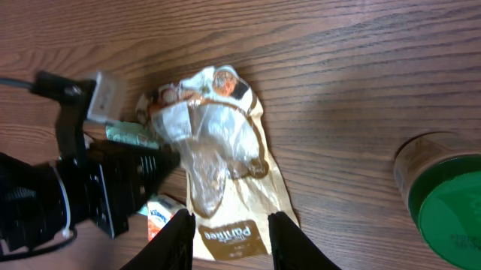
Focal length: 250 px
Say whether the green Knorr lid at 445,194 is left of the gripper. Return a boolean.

False

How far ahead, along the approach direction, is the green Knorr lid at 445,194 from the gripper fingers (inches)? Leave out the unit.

1.6

